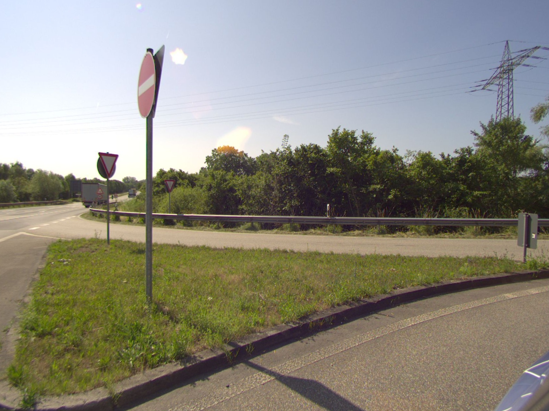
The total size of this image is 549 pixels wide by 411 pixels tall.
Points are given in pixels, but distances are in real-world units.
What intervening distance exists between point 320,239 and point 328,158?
32.0ft

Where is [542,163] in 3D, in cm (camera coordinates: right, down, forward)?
(2034, -308, 2756)

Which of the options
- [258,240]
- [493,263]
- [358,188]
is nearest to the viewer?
[493,263]

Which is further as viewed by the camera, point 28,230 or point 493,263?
point 28,230

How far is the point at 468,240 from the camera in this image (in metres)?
13.4

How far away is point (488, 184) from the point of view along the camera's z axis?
77.9 ft

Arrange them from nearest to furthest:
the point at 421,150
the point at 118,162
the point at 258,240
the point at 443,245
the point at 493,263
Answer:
the point at 493,263 → the point at 118,162 → the point at 443,245 → the point at 258,240 → the point at 421,150

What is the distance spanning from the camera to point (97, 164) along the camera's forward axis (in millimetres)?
9951

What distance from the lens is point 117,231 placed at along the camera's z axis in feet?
53.4

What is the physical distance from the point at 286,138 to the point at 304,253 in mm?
13920

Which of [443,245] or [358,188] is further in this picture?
[358,188]

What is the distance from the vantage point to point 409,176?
21228 mm

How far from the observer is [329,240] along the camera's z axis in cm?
1317

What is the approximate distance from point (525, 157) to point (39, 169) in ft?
275

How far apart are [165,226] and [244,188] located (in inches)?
331

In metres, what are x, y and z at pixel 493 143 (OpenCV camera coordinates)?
(16.40, -4.52, 26.96)

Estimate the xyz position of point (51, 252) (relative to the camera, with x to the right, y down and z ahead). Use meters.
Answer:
(-5.47, 1.11, 8.27)

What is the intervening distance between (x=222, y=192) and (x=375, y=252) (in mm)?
17628

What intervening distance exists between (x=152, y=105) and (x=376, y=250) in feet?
27.6

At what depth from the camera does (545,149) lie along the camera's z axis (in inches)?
1178

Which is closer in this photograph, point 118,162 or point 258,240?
point 118,162

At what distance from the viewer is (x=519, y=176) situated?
25.6 meters

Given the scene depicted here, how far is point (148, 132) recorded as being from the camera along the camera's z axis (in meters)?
4.07
